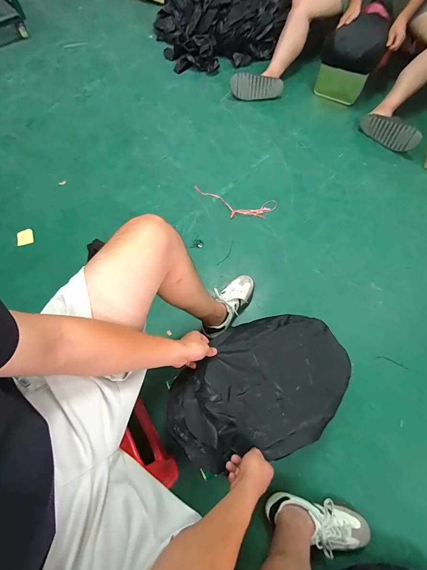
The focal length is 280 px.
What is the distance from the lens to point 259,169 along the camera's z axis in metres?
1.291

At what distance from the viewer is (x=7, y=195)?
124.3cm

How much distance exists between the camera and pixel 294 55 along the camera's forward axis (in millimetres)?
1526

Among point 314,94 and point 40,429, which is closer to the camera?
point 40,429

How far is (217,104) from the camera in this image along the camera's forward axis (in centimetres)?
148.7

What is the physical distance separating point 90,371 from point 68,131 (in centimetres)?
140.7

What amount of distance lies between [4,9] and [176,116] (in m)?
1.290

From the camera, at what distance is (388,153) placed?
1.318 meters

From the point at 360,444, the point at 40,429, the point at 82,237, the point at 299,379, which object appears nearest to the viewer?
the point at 40,429

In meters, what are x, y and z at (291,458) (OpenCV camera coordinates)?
(0.225, 0.501, 0.799)

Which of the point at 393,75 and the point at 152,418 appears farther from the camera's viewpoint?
the point at 393,75

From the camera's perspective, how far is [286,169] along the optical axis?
1.301 metres

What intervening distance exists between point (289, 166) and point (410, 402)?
106.2 centimetres

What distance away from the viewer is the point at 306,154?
134.4 cm

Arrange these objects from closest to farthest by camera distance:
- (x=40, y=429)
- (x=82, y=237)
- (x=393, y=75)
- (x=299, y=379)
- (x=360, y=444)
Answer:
(x=40, y=429) < (x=299, y=379) < (x=360, y=444) < (x=82, y=237) < (x=393, y=75)

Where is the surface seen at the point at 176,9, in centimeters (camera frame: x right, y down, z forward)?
(-22.7, -168.1, 169.3)

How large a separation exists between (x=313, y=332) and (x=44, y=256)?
1.091m

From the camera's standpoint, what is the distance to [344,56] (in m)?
1.327

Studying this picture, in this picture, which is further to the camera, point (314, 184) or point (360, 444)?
point (314, 184)

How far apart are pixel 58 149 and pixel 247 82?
3.334 feet

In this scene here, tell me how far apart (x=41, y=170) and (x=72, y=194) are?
0.230 meters

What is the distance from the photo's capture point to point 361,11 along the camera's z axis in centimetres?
144.8

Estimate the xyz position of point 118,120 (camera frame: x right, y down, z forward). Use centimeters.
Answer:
(-48.3, -83.8, 141.6)
